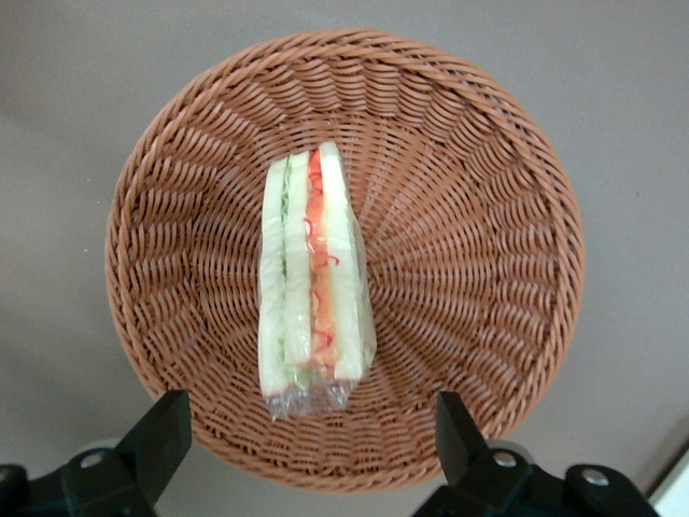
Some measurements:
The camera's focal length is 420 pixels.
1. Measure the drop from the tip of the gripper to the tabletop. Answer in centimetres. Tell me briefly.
The drop is 15.2cm.
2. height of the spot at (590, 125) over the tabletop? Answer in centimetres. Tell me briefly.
It's 0.0cm up.
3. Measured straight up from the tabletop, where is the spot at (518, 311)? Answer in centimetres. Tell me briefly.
It's 3.2cm up.
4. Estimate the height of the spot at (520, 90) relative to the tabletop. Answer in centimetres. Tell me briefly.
Its height is 0.0cm.
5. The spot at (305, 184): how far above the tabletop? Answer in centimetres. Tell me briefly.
Its height is 5.4cm.
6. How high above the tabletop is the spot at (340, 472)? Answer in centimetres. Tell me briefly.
Its height is 4.9cm.
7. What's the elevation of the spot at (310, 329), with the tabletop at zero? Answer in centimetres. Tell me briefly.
Its height is 11.7cm.
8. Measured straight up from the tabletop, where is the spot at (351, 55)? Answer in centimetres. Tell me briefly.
Its height is 5.6cm.
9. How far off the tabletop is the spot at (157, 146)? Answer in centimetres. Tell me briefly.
Its height is 5.6cm.
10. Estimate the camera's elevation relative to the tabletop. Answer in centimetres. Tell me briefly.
The camera is at 30.0cm.
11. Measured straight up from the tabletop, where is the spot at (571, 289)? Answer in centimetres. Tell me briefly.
Its height is 5.7cm.
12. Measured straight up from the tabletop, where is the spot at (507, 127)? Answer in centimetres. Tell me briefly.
Its height is 5.9cm.
